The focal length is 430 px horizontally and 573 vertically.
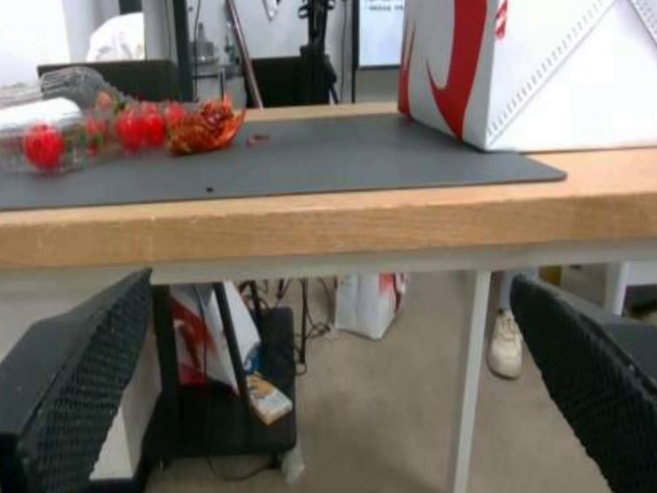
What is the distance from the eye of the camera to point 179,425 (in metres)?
1.21

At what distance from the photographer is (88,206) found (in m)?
0.27

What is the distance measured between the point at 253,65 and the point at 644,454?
281.3 centimetres

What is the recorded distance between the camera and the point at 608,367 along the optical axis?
9.1cm

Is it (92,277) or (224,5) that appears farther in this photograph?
(224,5)

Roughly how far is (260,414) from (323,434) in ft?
0.69

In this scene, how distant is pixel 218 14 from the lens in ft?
8.76

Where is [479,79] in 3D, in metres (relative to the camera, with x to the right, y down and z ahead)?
(0.123, -0.103, 0.370)

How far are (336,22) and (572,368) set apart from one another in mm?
2692

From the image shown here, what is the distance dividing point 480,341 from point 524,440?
0.52m

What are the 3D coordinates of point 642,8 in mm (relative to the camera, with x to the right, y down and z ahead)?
(240, -137, 355)

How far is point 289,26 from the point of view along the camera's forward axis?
107.45 inches

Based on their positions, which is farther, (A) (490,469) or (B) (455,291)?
(B) (455,291)

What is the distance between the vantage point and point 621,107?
0.37m

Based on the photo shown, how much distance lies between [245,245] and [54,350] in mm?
173

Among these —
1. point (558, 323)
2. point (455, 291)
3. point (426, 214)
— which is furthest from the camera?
point (455, 291)

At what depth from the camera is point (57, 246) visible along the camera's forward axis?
0.821 ft

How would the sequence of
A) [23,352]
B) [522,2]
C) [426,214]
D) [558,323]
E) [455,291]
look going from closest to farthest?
[23,352]
[558,323]
[426,214]
[522,2]
[455,291]

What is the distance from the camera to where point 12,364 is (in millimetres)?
79

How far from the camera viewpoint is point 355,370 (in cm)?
160.4

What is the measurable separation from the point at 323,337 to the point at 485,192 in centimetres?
154.1

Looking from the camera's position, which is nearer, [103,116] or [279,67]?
[103,116]

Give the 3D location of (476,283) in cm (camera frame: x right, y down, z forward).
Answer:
(31.5, 6.1, 95.4)
